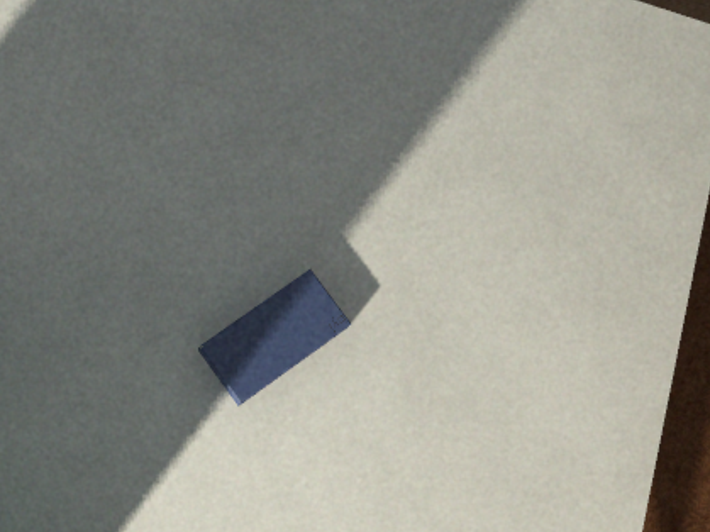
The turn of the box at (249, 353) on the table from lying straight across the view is 37°.
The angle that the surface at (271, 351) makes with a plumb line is 90°.
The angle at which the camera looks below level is 72°.
